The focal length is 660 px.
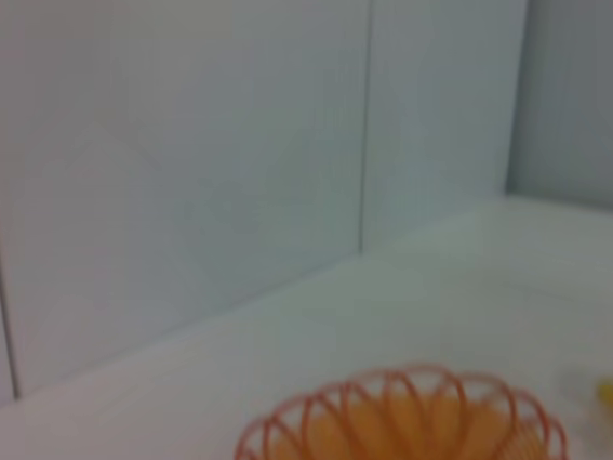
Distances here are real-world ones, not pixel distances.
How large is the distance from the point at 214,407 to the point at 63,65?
232mm

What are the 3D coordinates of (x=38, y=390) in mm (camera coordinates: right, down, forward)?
(-179, 107, 440)

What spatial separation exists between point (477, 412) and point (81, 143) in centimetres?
28.8

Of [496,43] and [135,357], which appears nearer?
[135,357]

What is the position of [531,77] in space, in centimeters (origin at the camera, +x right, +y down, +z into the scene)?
(30.5, -20.7, 90.7)

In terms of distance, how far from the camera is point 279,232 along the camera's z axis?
1.948 feet

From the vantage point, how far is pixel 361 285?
61.8 centimetres

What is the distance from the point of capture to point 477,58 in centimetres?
80.5

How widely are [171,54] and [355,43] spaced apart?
0.218 m

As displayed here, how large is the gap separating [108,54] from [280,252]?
246mm

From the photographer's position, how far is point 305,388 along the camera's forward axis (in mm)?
447

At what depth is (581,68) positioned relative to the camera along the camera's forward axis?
86.6cm

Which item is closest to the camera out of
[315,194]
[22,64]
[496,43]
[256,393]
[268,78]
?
[22,64]

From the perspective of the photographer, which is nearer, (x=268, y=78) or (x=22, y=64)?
(x=22, y=64)

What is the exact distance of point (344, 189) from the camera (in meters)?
0.657

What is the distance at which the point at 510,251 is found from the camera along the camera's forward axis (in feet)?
2.337

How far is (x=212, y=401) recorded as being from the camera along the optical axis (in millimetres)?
431

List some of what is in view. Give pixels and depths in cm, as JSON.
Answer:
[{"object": "basket", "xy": [404, 436], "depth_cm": 35.3}]
